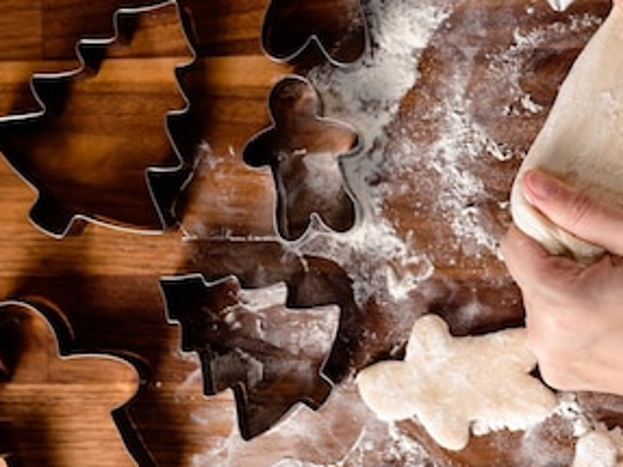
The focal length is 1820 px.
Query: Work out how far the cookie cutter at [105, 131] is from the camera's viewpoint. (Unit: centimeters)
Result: approx. 96.9 cm
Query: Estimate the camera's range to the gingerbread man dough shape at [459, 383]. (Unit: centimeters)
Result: approx. 94.2 cm
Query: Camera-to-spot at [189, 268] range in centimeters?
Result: approx. 96.0 cm
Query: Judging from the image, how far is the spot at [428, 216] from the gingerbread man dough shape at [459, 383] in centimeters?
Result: approx. 8.9 cm
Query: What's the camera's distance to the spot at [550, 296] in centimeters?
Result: approx. 88.0 cm
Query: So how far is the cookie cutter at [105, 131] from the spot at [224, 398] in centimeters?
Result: approx. 15.5 cm
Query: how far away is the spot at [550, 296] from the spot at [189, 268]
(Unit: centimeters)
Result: approx. 20.2 cm
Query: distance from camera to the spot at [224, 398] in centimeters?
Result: approx. 95.5 cm
